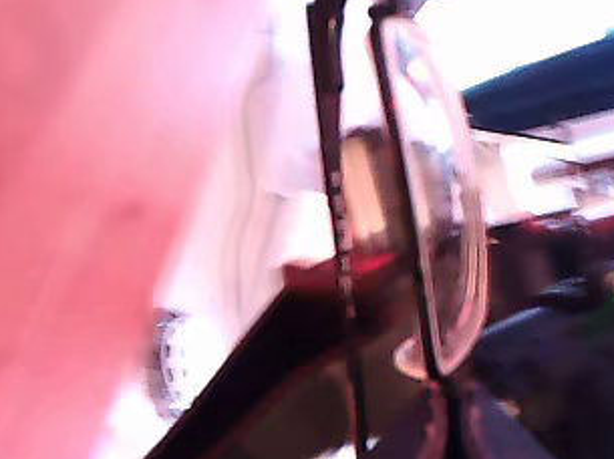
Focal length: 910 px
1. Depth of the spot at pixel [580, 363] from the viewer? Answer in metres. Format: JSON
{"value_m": 0.197}
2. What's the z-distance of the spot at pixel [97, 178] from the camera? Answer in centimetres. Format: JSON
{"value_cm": 36.8}
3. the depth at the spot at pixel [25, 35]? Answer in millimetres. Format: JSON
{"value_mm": 348}
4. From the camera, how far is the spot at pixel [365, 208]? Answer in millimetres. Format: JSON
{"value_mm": 187}
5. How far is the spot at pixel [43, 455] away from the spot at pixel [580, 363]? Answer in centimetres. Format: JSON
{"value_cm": 18.5}
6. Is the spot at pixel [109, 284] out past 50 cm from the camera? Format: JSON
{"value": false}
